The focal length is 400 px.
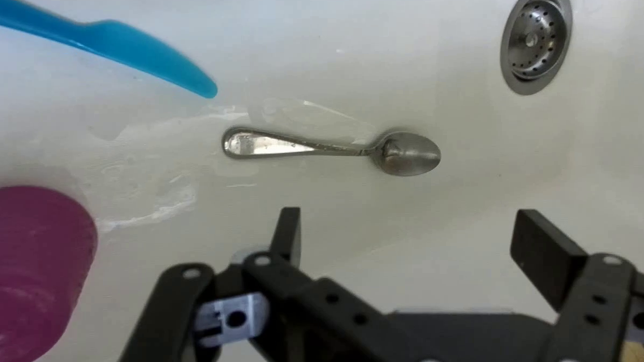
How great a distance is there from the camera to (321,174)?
0.339 meters

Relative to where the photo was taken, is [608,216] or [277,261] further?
[608,216]

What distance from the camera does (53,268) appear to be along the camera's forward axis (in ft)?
0.658

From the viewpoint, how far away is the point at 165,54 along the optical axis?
254 millimetres

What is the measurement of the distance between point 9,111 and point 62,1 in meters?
0.069

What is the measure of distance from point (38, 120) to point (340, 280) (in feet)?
0.844

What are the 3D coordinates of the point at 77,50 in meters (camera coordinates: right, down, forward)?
(-0.142, -0.076, 0.233)

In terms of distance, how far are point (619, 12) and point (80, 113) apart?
0.553 meters

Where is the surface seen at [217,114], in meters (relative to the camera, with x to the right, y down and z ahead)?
(-0.074, -0.048, 0.283)

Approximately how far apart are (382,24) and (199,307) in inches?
11.13

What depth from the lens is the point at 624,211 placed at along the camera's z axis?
525 millimetres

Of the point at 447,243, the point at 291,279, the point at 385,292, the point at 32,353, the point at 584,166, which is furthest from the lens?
the point at 584,166

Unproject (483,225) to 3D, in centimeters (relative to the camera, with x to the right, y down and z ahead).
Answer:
(18.6, 5.1, 45.2)

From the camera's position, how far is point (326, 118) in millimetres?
325

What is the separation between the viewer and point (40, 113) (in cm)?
23.5

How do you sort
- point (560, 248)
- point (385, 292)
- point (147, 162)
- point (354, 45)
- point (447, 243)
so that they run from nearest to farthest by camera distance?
point (560, 248), point (147, 162), point (354, 45), point (385, 292), point (447, 243)

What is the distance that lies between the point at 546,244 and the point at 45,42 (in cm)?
26.8

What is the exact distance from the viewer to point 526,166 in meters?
0.465

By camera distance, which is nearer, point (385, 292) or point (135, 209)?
point (135, 209)

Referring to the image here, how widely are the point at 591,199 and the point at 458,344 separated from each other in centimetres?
57.5

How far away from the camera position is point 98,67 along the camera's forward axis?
0.788ft

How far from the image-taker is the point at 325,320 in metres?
0.084

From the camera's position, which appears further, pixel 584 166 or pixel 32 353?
pixel 584 166
